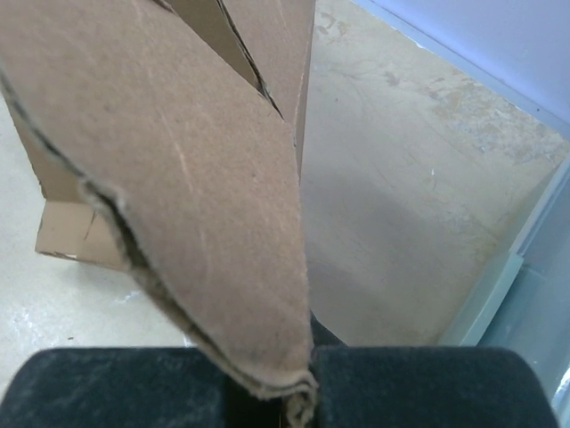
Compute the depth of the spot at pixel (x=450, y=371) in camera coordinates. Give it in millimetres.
approximately 33 mm
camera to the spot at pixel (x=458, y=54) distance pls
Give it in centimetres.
approximately 50.3 cm
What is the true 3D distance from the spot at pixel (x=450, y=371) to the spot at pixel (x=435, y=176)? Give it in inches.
approximately 17.3 in
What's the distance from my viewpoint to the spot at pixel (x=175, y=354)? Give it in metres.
approximately 0.035 m
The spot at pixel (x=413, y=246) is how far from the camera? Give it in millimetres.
approximately 412 mm
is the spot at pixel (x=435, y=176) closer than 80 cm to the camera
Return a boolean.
true
